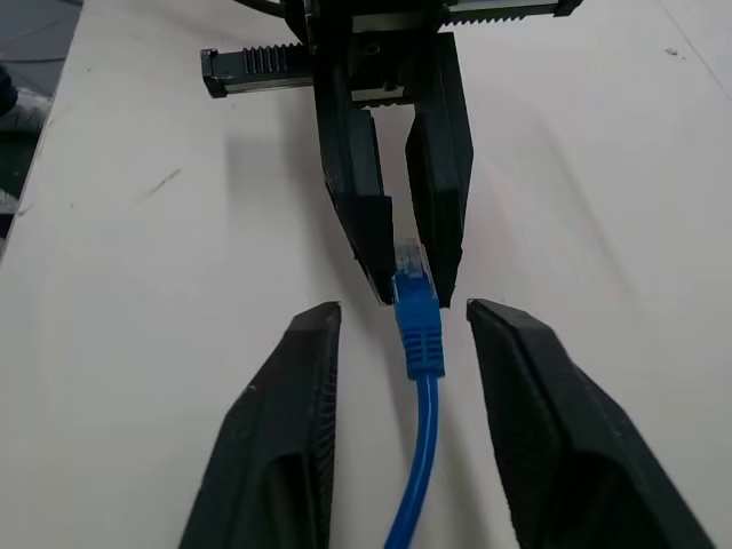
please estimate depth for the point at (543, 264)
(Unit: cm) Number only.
18.7
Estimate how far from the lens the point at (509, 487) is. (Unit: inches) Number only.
3.1
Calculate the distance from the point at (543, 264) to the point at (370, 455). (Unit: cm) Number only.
10.7
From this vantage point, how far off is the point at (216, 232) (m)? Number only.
0.170
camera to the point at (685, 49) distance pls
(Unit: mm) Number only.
297
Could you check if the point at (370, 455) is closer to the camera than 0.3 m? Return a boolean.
True
